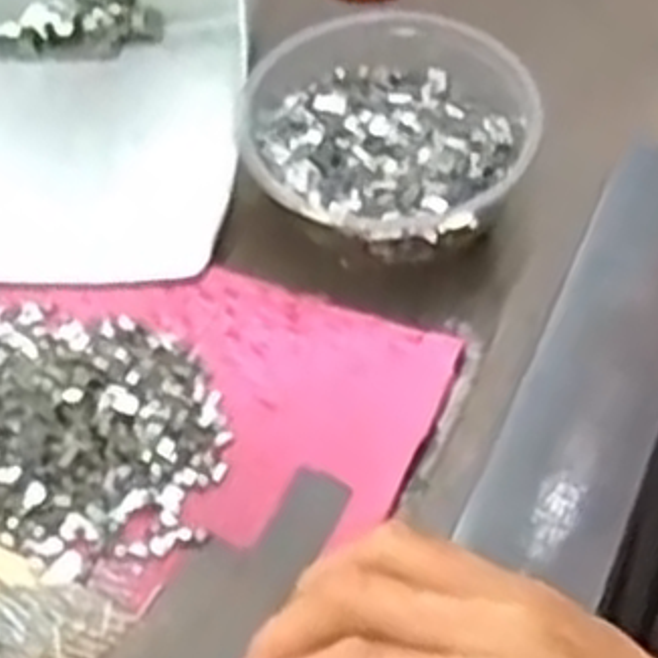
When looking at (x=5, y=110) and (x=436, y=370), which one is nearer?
(x=436, y=370)

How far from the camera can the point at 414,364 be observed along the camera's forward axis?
47.6 cm

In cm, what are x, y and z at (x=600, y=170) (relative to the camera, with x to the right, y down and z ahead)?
(10.7, -6.3, 54.6)

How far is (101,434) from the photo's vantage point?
0.450m

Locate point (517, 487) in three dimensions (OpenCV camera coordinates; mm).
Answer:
(61, 51, 452)

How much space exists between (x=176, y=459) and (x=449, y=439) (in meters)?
0.091

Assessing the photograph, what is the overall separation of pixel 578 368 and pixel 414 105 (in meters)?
0.116

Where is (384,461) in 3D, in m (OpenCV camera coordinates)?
(0.018, 0.043, 0.454)

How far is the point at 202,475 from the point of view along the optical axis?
0.450 m

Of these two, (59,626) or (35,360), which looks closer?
(59,626)

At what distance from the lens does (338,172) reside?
19.35 inches

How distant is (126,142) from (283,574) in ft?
0.670

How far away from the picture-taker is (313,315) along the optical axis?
49.0cm

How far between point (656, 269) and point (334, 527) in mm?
150

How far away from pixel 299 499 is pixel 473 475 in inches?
2.41

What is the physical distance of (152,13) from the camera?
594mm

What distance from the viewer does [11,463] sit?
445 mm

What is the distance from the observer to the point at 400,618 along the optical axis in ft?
1.228

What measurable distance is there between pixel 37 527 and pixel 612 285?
0.217m

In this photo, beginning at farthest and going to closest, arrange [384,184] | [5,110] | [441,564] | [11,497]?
[5,110] → [384,184] → [11,497] → [441,564]

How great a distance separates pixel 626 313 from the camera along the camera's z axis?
48.7cm

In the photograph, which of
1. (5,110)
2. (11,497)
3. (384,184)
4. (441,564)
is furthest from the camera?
(5,110)

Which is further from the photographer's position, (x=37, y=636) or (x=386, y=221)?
(x=386, y=221)
